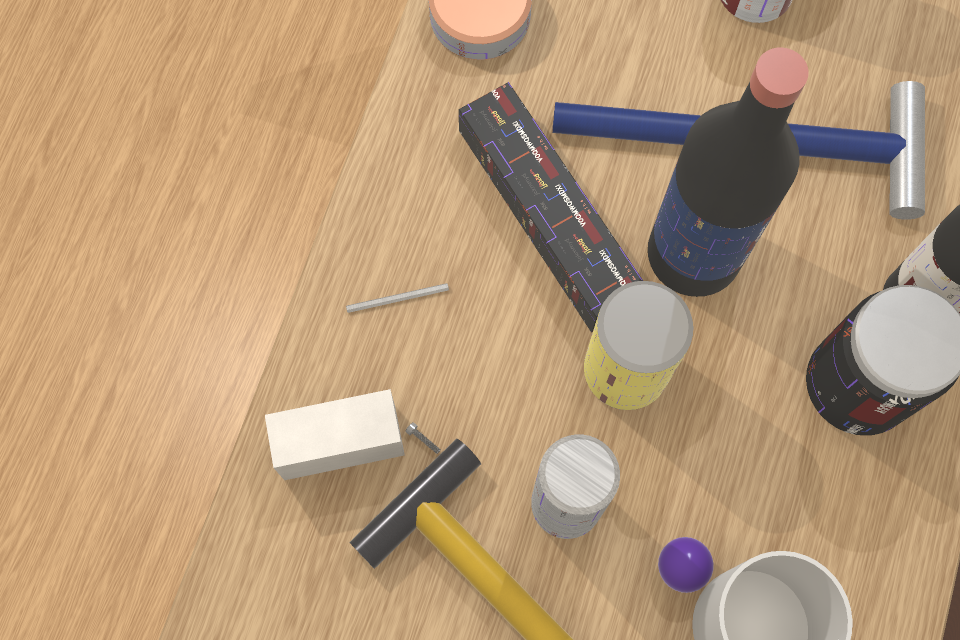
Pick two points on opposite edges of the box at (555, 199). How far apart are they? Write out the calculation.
Real size ≈ 5.5 cm
Opposite edges: (520, 224), (578, 185)
Size in pixels = √((578 - 520)² + (224 - 185)²) = 70 px
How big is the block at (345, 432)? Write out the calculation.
Real size ≈ 9.3 cm
Opposite edges: (270, 448), (397, 422)
Size in pixels = √((397 - 270)² + (448 - 422)²) = 130 px
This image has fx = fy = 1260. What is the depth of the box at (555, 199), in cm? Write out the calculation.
Depth = focal length · real size / size in pixels = 1260 · 5.5 / 70 = 99.0 cm
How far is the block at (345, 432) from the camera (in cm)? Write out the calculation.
Depth = focal length · real size / size in pixels = 1260 · 9.3 / 130 = 90.1 cm
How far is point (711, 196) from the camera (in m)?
0.819
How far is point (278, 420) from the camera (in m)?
0.912
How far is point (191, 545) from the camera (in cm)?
170.2
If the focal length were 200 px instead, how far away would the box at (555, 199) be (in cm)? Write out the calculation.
Depth = focal length · real size / size in pixels = 200 · 5.5 / 70 = 15.7 cm
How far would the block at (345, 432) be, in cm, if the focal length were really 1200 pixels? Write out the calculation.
Depth = focal length · real size / size in pixels = 1200 · 9.3 / 130 = 85.8 cm
